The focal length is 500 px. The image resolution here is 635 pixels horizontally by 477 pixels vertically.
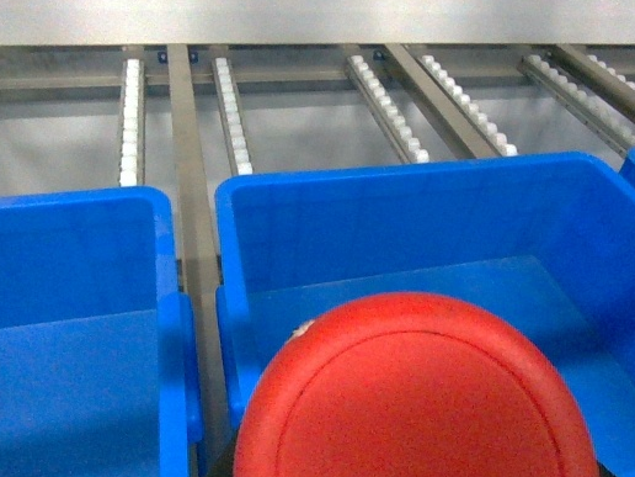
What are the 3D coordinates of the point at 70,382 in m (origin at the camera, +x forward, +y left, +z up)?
(0.467, 0.228, -0.134)

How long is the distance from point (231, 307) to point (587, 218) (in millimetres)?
428

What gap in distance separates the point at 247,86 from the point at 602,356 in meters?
0.807

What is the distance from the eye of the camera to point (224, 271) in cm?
37.8

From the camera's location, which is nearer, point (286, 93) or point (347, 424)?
point (347, 424)

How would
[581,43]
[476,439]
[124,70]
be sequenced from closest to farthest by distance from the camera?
[476,439] → [124,70] → [581,43]

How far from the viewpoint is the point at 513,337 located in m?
0.069

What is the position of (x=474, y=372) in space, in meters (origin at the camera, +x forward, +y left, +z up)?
(0.068, -0.022, -0.019)

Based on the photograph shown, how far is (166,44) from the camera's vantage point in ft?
3.208

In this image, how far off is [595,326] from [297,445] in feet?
1.974

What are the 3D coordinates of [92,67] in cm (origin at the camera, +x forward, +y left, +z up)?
(96.7, 43.1, 33.0)

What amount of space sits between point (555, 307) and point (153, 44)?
2.813ft

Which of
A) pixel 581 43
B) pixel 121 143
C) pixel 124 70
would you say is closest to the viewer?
pixel 121 143

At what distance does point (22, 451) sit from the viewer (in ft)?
1.399

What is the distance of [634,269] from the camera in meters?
0.509

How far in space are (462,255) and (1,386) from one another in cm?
50.0

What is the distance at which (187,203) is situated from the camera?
64.0 cm

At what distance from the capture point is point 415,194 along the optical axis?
1.667 feet

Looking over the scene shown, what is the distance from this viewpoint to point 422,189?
506 millimetres

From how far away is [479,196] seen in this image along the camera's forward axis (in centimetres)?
53.6

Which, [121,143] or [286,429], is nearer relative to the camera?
[286,429]

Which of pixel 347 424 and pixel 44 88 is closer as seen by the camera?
pixel 347 424
